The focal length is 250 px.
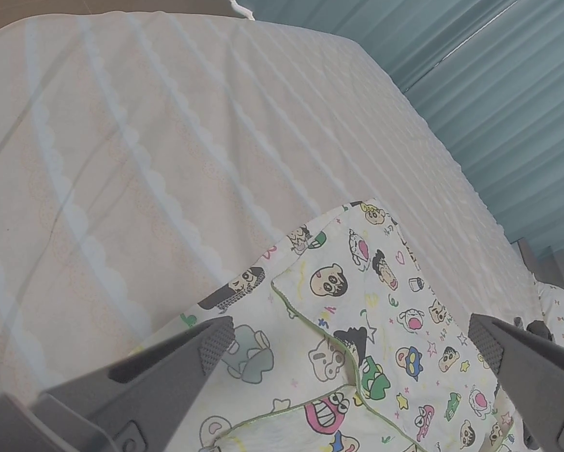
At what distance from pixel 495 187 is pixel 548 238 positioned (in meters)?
0.64

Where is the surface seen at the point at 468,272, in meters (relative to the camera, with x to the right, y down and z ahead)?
(0.444, 0.129, 0.498)

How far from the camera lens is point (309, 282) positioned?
26.6cm

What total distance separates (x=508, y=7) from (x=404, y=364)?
1.52 meters

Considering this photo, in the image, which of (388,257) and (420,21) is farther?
(420,21)

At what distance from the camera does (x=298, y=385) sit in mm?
208

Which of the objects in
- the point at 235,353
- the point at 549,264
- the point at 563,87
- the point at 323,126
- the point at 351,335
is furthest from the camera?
the point at 549,264

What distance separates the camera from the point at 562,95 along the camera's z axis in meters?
0.63

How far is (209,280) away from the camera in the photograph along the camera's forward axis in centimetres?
21.9

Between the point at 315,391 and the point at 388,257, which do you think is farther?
the point at 388,257

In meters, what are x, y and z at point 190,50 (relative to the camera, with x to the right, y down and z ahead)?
(-0.154, -0.256, 0.328)

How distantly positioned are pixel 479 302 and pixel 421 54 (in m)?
1.22

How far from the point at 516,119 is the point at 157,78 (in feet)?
5.00

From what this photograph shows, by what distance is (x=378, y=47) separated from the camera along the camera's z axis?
3.524 feet

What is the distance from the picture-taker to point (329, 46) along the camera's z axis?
68.0 cm

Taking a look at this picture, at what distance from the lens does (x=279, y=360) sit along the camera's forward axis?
0.21m

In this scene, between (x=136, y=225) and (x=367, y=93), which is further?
(x=367, y=93)

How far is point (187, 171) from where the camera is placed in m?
0.25

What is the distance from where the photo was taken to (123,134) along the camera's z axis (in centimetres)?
22.7

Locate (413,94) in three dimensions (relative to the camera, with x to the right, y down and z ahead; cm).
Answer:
(69.0, -71.8, 111.1)

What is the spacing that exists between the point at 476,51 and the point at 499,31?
0.531 ft

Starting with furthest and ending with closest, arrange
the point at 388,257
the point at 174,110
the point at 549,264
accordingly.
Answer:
the point at 549,264
the point at 388,257
the point at 174,110

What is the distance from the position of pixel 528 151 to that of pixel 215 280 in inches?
62.84
